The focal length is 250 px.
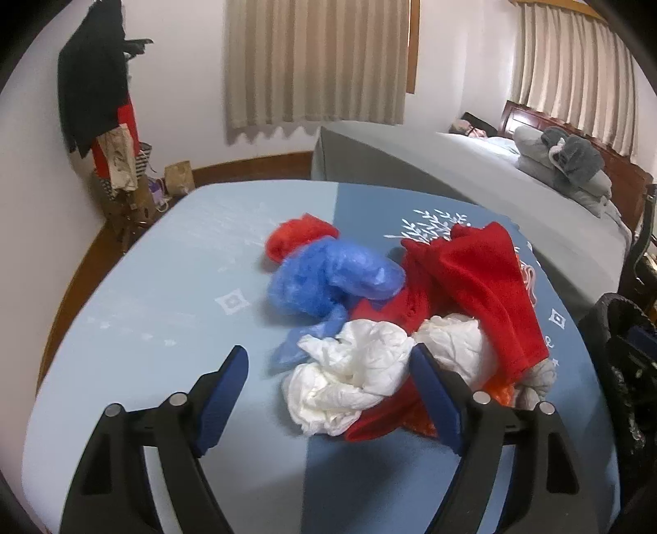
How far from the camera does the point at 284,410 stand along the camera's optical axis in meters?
0.141

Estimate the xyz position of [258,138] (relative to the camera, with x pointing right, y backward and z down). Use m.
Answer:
(-0.546, -1.689, -1.106)

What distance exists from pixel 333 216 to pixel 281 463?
0.923ft

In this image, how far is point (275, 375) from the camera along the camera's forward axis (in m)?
0.159

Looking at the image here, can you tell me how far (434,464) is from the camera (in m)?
0.111

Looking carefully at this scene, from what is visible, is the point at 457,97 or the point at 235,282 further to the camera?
the point at 457,97

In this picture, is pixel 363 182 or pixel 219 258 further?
pixel 363 182

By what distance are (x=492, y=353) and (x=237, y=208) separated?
34.3 centimetres

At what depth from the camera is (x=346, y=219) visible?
316mm

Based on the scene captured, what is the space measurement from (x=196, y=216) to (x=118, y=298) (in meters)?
0.169

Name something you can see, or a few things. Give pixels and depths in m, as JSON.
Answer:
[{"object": "crumpled white tissue wad", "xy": [352, 382], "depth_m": 0.113}, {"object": "crumpled blue plastic bag", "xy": [329, 279], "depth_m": 0.156}]

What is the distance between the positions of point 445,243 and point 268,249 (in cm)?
14.4

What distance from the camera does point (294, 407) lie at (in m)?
0.121

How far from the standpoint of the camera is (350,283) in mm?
159

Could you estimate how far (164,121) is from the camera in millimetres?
1274

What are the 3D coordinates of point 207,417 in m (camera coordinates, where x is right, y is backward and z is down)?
(-0.039, -0.066, 0.045)

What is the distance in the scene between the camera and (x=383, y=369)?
10.0 centimetres

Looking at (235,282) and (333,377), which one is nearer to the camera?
(333,377)
